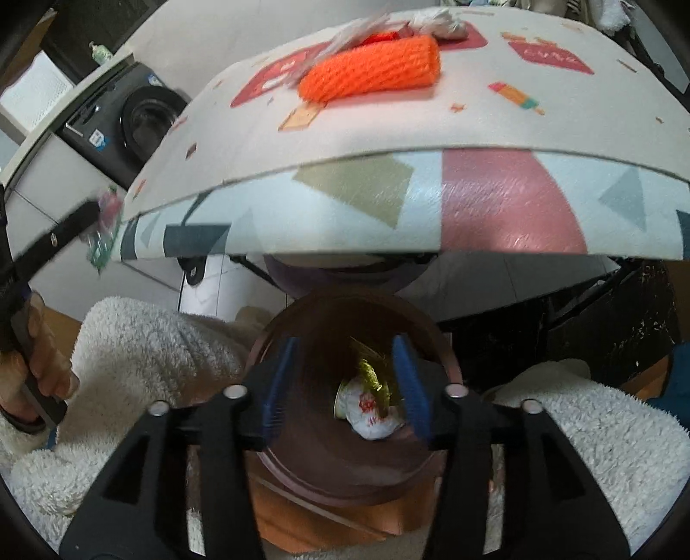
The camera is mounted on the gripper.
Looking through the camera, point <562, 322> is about 47 centimetres away.
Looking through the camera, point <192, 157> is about 29 centimetres away.
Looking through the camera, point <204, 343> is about 40 centimetres away.
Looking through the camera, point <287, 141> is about 20 centimetres away.
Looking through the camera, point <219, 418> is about 6 centimetres away.
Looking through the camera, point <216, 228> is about 20 centimetres away.
